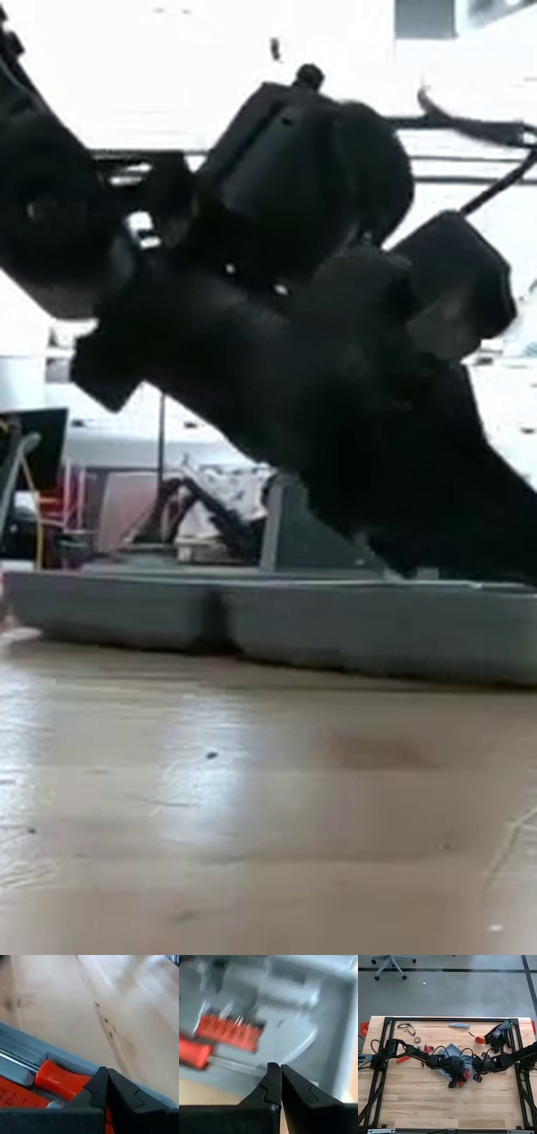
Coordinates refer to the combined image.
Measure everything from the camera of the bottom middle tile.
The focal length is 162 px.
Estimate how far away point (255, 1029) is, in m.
0.130
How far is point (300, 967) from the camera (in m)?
0.140
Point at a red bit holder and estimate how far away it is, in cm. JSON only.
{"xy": [227, 1029], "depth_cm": 12.9}
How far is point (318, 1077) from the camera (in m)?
0.128
